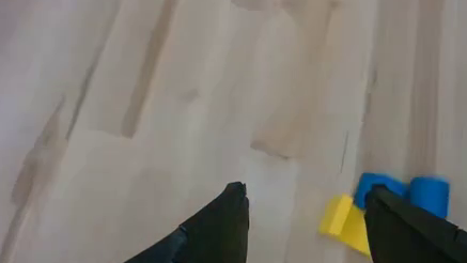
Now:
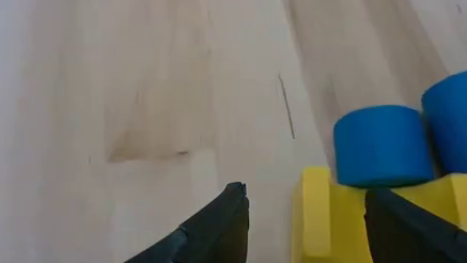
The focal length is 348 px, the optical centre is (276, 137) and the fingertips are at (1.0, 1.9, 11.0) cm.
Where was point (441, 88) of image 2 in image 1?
[421, 183]
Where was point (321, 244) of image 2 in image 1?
[336, 229]
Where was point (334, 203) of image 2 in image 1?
[347, 214]
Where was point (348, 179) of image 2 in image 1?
[358, 206]
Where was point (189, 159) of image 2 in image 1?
[288, 164]
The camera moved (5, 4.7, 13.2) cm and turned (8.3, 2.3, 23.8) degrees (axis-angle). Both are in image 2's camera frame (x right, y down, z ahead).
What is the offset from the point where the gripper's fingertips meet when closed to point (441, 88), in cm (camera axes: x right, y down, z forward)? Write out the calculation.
In image 1: (421, 183)
Lens distortion: small
With the camera's turn undone = (421, 183) rotated by (-8.3, -2.3, -23.8) degrees = (424, 172)
Shift in y = 172 − 88 = 84 px
Pixels from centre = 172 − 137 = 35 px
Depth = (focal length × move down − pixels from centre × move ahead) / shift = (348 × 4.7 − 35 × 13.2) / 84 = (1635.6 − 462) / 84 = 1173.6 / 84 = 14.0 cm
Right of the camera = (x − centre x) × depth / focal length = (441 − 276) × 14.0 / 348 = 6.6 cm
Down from the camera = (y − centre y) × depth / focal length = (88 − 137) × 14.0 / 348 = -2.0 cm
Offset = (right, down, depth) − fingertips = (6.6, -2.0, 14.0) − (1.0, 1.9, 11.0) = (5.6, -3.9, 3.0) cm
Between the fingers? no
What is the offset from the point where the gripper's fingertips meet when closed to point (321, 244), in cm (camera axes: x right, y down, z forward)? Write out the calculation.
In image 1: (336, 229)
Lens distortion: small
With the camera's turn undone = (336, 229) rotated by (-8.3, -2.3, -23.8) degrees = (368, 252)
Shift in x = 368 − 321 = 47 px
Pixels from centre = 368 − 276 = 92 px
Depth = (focal length × move right − pixels from centre × move ahead) / shift = (348 × 5 − 92 × 13.2) / 47 = (1740 − 1214.4) / 47 = 525.6 / 47 = 11.2 cm
Right of the camera = (x − centre x) × depth / focal length = (321 − 276) × 11.2 / 348 = 1.4 cm
Down from the camera = (y − centre y) × depth / focal length = (244 − 137) × 11.2 / 348 = 3.4 cm
Offset = (right, down, depth) − fingertips = (1.4, 3.4, 11.2) − (1.0, 1.9, 11.0) = (0.4, 1.5, 0.2) cm
Between the fingers? maybe
